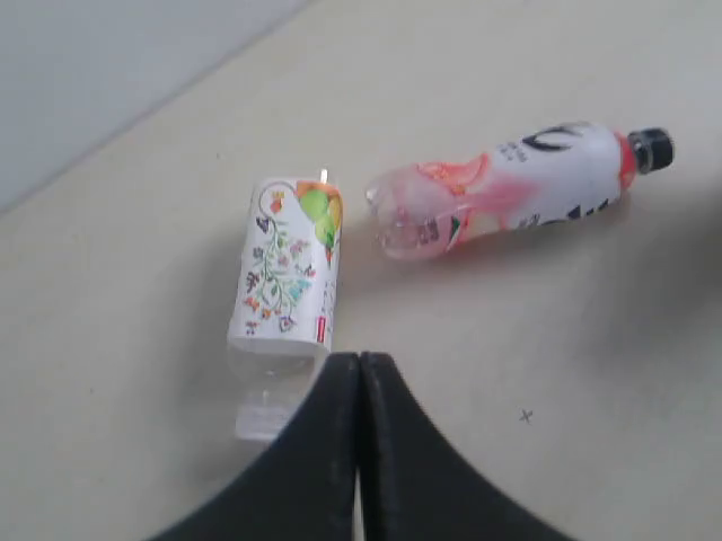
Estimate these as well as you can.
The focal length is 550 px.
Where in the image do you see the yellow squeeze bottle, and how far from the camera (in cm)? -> Can't see any yellow squeeze bottle.
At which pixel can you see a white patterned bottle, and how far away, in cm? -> column 287, row 280, 34.1 cm
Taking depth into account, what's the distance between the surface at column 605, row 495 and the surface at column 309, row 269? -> Approx. 22.5 cm.
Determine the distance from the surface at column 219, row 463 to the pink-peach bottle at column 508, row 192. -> Approx. 25.7 cm.
